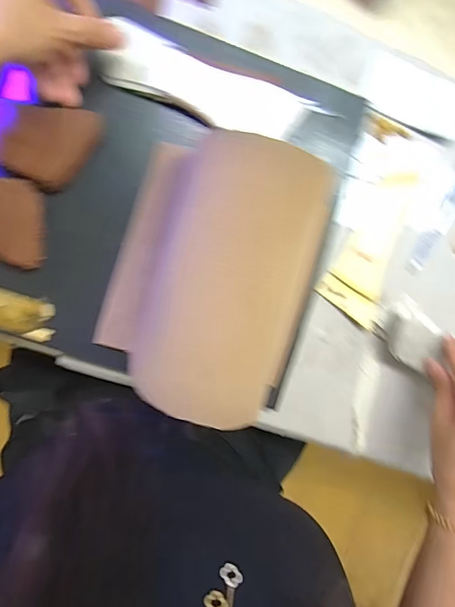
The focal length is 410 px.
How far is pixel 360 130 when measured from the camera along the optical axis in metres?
0.384

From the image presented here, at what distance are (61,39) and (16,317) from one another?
0.736ft

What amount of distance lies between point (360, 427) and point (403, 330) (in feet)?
0.376

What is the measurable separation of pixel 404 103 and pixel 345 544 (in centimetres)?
129.6

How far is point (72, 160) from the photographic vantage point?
1.112 feet

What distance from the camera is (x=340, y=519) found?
126.8 cm

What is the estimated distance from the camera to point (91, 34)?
0.295 metres

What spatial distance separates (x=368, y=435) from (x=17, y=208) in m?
0.400

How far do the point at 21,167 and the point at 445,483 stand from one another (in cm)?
44.0

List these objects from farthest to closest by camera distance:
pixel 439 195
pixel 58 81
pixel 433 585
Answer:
pixel 439 195
pixel 433 585
pixel 58 81

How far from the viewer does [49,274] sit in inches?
14.46

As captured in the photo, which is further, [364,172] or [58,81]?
[364,172]

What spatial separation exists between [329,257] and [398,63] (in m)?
0.194

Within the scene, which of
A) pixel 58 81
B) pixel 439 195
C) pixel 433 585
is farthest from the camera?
pixel 439 195

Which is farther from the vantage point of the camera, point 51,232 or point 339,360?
point 339,360

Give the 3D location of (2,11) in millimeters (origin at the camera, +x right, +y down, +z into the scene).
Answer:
(-134, -175, 246)

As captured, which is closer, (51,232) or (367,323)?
(51,232)

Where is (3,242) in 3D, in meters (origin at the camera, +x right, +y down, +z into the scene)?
(-0.183, -0.050, 0.338)

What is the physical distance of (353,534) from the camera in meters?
1.251

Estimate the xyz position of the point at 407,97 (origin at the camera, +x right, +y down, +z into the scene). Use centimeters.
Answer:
(17.1, -19.6, 38.3)

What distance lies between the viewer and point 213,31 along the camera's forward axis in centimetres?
37.3

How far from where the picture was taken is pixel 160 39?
0.346 meters

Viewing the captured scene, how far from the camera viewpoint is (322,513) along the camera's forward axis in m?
1.280
